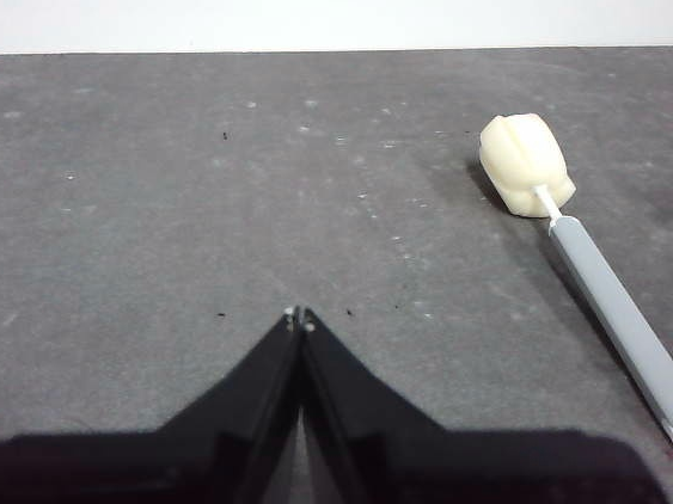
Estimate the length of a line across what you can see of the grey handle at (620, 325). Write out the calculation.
True span ≈ 1.9 cm
Endpoints: (609, 332), (641, 314)
Span in the image = √((641 - 609)² + (332 - 314)²) = 37 px
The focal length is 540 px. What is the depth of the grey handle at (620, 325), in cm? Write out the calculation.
Depth = focal length · true span / span in the image = 540 · 1.9 / 37 = 27.7 cm
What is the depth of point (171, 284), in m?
0.33
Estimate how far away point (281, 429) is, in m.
0.10
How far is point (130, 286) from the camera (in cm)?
32.6
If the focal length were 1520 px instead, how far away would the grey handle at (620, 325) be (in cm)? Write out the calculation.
Depth = focal length · true span / span in the image = 1520 · 1.9 / 37 = 78.1 cm
